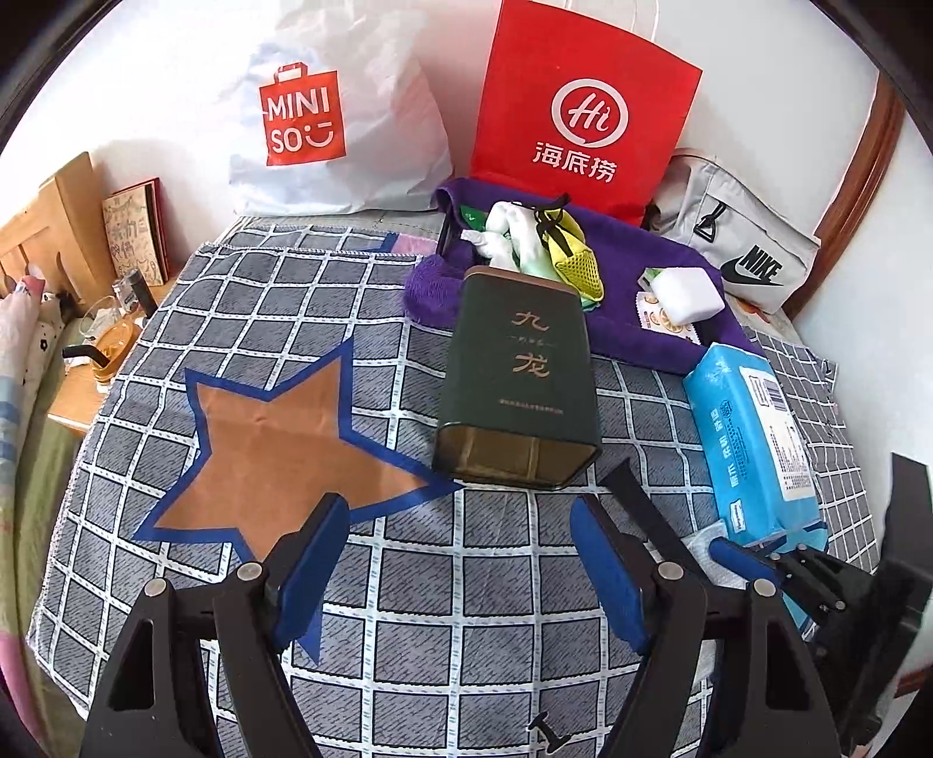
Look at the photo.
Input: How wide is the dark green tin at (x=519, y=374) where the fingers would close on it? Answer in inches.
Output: 3.1 in.
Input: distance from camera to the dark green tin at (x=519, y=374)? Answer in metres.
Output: 0.172 m.
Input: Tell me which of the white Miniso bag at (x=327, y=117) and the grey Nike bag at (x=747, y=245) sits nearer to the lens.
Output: The white Miniso bag.
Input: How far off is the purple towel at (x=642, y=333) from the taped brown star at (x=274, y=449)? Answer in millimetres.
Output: 272 mm.
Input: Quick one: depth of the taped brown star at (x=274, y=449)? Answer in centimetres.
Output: 19.1 cm.
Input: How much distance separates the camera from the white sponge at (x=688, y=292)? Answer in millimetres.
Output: 272 mm.
